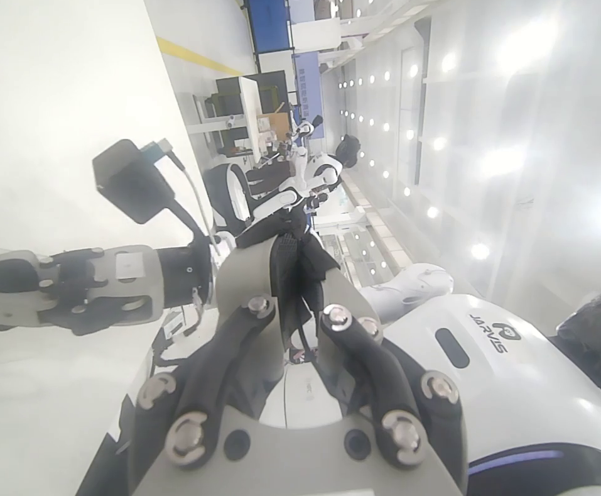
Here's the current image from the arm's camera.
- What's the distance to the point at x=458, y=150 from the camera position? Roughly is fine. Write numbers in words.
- Four hundred sixty-seven centimetres
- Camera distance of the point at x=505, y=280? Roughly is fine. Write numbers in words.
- Four hundred seventeen centimetres
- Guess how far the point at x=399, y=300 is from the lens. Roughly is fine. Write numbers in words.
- Sixty-two centimetres
